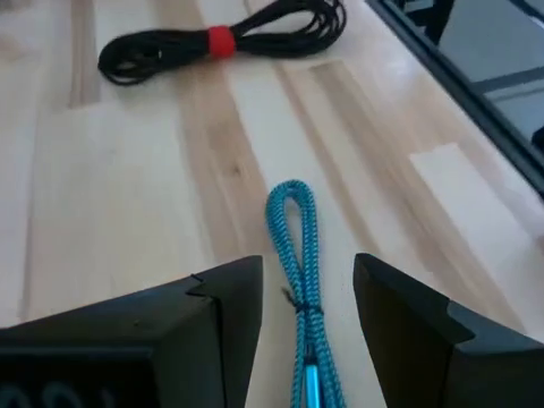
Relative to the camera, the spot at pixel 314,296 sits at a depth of 16 centimeters.
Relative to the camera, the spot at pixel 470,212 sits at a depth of 20 centimeters.
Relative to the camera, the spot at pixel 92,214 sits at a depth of 20 centimeters.
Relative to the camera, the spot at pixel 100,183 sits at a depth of 22 centimeters.
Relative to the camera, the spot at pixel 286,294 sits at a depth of 17 centimeters.
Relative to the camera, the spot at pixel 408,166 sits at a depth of 21 centimeters.
